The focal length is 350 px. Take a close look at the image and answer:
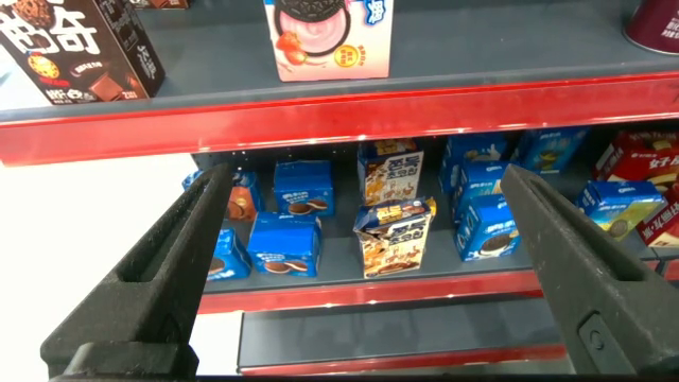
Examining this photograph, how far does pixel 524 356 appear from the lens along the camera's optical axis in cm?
93.0

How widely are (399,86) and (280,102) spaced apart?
3.91 inches

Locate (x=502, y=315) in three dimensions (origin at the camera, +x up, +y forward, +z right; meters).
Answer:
(-0.334, 0.956, 0.452)

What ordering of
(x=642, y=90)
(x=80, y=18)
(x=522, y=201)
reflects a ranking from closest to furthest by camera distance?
(x=522, y=201)
(x=80, y=18)
(x=642, y=90)

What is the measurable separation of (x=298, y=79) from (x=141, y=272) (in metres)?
0.24

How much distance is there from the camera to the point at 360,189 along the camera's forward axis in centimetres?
70.9

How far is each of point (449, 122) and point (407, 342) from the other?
2.559 feet

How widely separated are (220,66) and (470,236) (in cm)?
45.2

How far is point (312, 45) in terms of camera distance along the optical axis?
0.27 meters

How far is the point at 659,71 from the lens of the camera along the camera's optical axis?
293mm

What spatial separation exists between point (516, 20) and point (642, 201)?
41.4 centimetres

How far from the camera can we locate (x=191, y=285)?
92 mm

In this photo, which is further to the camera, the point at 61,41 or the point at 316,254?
the point at 316,254

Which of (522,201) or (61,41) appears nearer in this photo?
(522,201)

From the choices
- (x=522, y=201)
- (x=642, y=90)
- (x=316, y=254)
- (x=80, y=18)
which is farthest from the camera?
(x=316, y=254)

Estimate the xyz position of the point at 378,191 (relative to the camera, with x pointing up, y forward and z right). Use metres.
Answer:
(0.007, 0.636, 0.071)

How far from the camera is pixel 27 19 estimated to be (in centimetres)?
23.5

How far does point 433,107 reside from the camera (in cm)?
29.2

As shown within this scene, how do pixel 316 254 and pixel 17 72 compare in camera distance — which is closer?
pixel 17 72

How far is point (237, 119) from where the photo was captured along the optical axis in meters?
0.29

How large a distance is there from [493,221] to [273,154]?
1.437ft

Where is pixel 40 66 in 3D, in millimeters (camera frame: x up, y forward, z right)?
(99, 262, -228)

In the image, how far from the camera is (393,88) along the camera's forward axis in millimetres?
287
